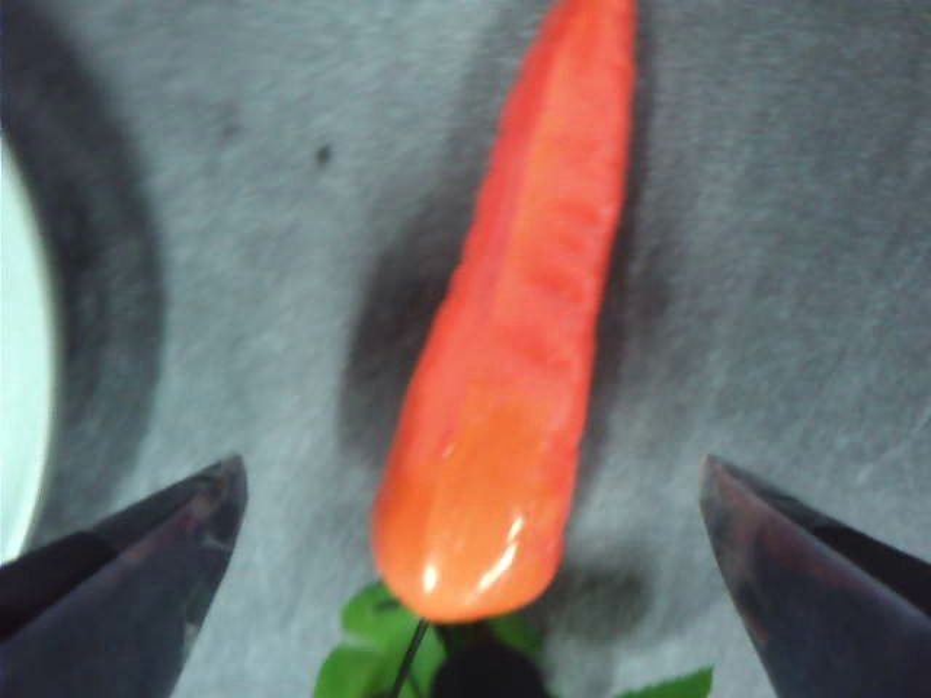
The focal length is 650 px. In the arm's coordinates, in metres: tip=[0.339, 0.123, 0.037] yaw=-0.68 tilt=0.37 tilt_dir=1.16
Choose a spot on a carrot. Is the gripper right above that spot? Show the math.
Carrot: pixel (509, 351)
Spot straight below the gripper: (476, 473)
Gap right in the image ≈ 0.007 m
Gap up in the image ≈ 0.025 m
Image right, in the arm's axes = (cos(yaw), sin(yaw)) = (cos(-0.68), sin(-0.68)) = (0.778, -0.629)
Image up, in the arm's axes = (-sin(yaw), cos(yaw)) = (0.629, 0.778)
Move = gap right × image right + gap up × image up = 0.007 × (0.778, -0.629) + 0.025 × (0.629, 0.778) = (0.021, 0.015) m
Goal = tip + move = (0.339, 0.123) + (0.021, 0.015) = (0.360, 0.138) m
Length of the move = √(0.021² + 0.015²) = 0.026 m
Lined up (within 0.02 m)? 0.026 ≥ 0.02, so no
